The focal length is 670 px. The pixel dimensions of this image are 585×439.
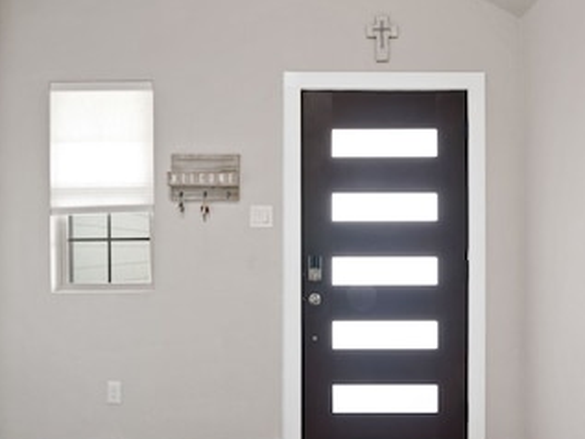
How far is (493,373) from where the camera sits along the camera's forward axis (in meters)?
3.83

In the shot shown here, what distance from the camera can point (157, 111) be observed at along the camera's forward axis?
12.8 feet

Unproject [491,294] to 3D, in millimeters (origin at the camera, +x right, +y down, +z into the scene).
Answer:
(1148, 432, 3846)

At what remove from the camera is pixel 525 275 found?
3.83m

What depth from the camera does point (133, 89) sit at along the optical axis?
12.8 ft

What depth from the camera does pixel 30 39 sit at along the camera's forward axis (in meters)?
3.95

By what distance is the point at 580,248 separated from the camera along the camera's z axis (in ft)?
10.1

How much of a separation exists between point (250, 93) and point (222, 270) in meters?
1.03

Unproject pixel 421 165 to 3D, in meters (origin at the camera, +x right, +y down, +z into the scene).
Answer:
(0.75, -0.31, 3.91)

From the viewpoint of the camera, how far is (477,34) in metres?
3.90

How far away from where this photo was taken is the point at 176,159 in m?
3.85

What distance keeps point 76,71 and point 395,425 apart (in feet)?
9.04

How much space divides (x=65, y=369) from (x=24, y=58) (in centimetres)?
181

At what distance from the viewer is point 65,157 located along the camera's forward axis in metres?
3.93

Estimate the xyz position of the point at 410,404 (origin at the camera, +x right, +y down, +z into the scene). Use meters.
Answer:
(0.69, 1.08, 3.87)

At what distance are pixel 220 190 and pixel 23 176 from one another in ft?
3.77

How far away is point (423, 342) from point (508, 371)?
0.51m

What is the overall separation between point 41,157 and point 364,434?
246cm
